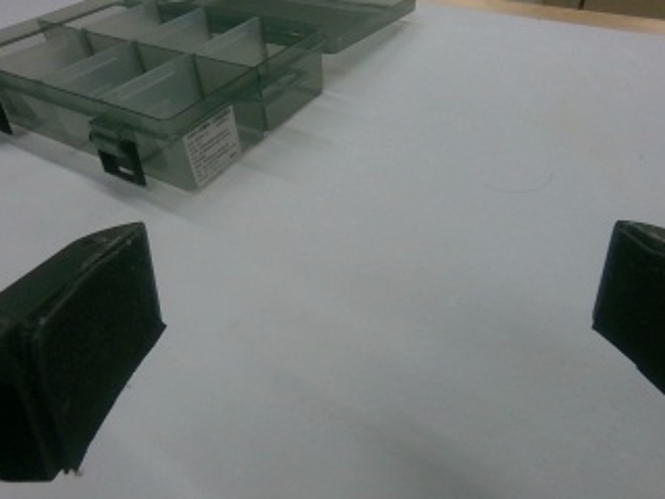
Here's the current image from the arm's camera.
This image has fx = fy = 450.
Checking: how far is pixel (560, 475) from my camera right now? 128 mm
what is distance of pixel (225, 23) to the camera 310 mm
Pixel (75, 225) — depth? 220 mm
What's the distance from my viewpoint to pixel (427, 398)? 147 mm
